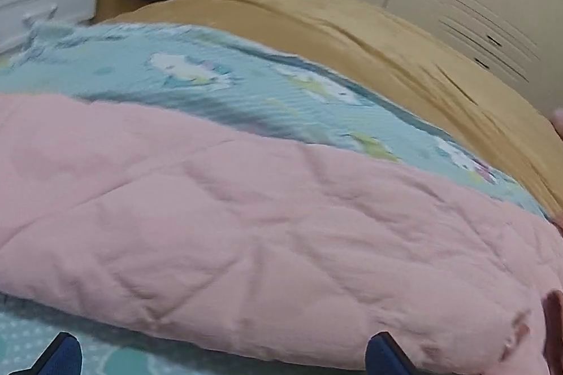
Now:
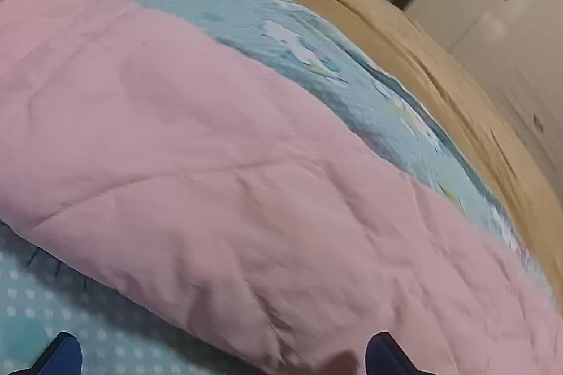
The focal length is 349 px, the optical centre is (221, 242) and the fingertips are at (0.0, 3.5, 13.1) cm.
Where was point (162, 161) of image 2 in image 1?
[41, 209]
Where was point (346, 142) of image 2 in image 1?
[208, 138]
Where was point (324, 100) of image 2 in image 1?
[194, 109]
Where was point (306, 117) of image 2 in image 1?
[164, 133]
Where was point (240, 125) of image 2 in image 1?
[98, 163]
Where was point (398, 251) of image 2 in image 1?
[265, 212]
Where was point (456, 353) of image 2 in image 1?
[346, 285]
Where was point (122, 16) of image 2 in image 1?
[12, 111]
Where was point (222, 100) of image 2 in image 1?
[84, 150]
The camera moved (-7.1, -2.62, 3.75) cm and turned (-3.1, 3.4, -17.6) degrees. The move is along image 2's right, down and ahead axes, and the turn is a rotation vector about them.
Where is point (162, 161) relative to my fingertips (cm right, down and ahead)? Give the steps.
In image 1: (41, 209)
Lens distortion: too large to triangulate
Depth ≈ 12.0 cm
Right of the camera = (x − centre x) × depth ÷ focal length = (162 − 221) × 12.0 ÷ 349 = -2.0 cm
Down from the camera = (y − centre y) × depth ÷ focal length = (161 − 242) × 12.0 ÷ 349 = -2.8 cm
From the fingertips = (right, down, depth) − fingertips = (-2.0, -2.8, 12.0) − (0.0, 3.5, 13.1) = (-2.0, -6.3, -1.1) cm
Between the fingers? no
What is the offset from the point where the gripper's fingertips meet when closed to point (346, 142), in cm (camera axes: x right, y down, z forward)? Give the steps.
In image 1: (208, 138)
Lens distortion: too large to triangulate
Depth ≈ 19.1 cm
Right of the camera ≈ 7.4 cm
Down from the camera ≈ -5.9 cm
From the fingertips = (right, down, depth) − fingertips = (7.4, -5.9, 19.1) − (0.0, 3.5, 13.1) = (7.4, -9.4, 6.0) cm
Between the fingers? no
